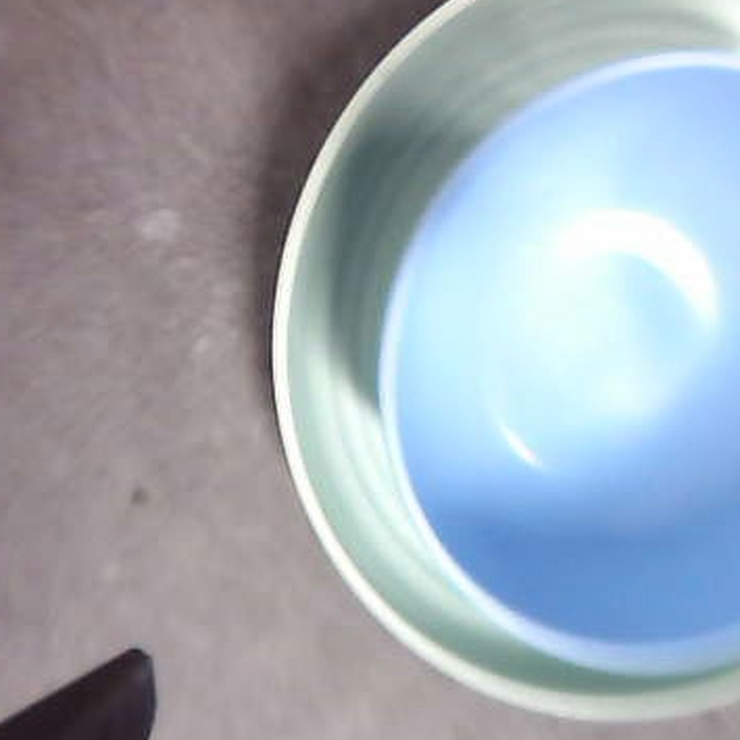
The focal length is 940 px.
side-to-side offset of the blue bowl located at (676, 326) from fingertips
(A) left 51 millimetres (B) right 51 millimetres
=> B
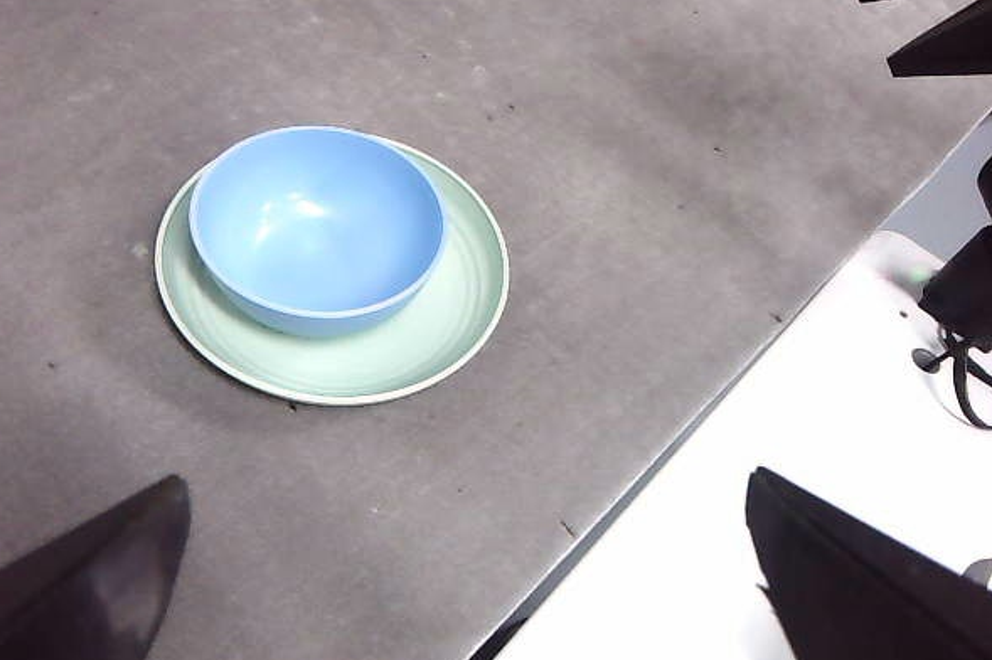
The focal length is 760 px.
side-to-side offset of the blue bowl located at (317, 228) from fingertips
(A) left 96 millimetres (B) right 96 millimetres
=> A
